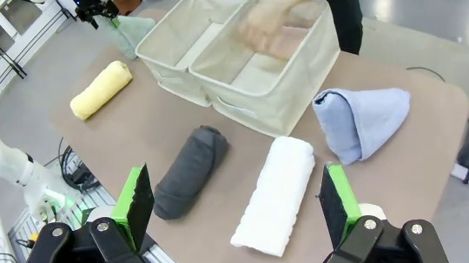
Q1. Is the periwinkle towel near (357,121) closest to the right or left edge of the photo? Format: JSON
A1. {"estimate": "right"}

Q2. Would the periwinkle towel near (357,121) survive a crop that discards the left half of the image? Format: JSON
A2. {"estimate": "yes"}

